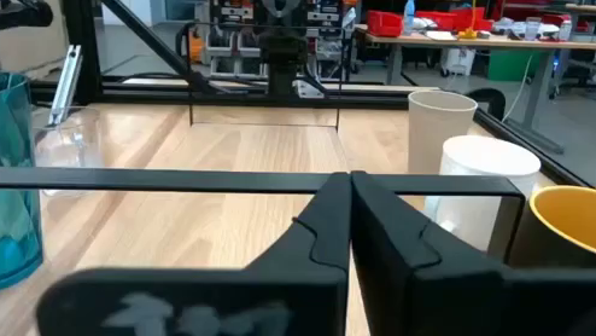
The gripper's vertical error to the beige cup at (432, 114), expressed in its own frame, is 9.8 cm down.
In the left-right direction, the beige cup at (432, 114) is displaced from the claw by 13.3 cm right.
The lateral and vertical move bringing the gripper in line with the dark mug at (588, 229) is 18.2 cm right and 10.8 cm down.
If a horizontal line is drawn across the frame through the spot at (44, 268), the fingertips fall above it.
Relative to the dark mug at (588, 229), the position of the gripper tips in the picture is higher.
